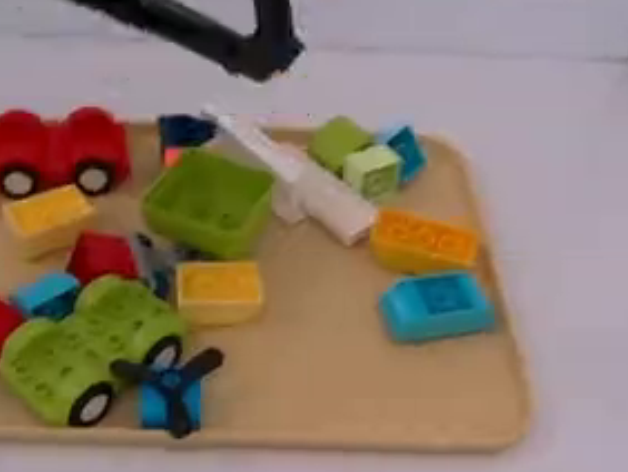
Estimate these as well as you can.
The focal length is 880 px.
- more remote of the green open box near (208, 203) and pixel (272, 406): the green open box near (208, 203)
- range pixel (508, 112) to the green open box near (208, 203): 28.3 centimeters
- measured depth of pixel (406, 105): 70.5 centimeters
